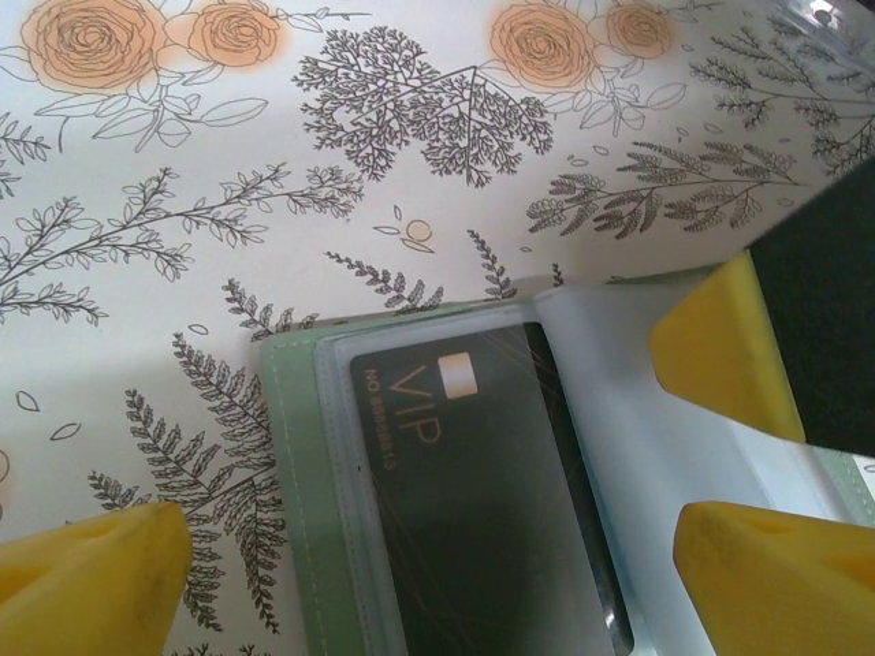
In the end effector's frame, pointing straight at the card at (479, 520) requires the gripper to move down.
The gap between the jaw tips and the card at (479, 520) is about 0.039 metres.
